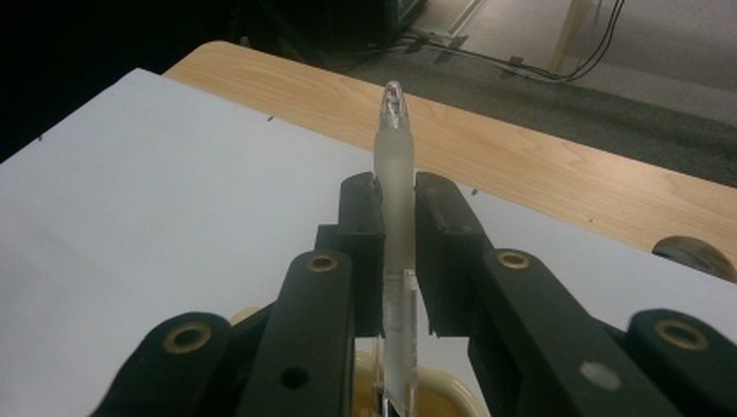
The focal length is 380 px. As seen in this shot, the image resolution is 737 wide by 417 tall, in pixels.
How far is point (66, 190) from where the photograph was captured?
0.329m

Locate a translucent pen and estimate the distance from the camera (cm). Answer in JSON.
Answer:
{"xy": [397, 226], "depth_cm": 9.5}

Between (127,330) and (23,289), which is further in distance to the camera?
(23,289)

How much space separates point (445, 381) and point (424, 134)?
270mm

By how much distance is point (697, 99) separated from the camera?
1.253 metres

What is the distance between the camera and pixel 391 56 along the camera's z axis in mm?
1539

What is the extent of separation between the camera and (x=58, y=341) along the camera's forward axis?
249 mm

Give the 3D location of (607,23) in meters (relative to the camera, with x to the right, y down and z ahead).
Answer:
(0.936, -0.723, 1.465)

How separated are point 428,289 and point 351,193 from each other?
3.0cm

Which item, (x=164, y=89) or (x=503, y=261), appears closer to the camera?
(x=503, y=261)

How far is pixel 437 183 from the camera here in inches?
3.91

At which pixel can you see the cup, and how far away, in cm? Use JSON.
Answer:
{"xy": [435, 395], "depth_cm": 11.5}

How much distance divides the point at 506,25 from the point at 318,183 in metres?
1.634

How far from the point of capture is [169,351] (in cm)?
5.6

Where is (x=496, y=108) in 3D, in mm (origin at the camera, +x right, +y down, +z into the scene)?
(444, -346, 1307)

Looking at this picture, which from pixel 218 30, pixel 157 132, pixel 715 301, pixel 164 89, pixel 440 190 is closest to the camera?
pixel 440 190

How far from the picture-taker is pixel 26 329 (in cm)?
25.6

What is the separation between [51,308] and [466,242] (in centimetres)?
31.2

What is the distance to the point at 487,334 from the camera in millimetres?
73
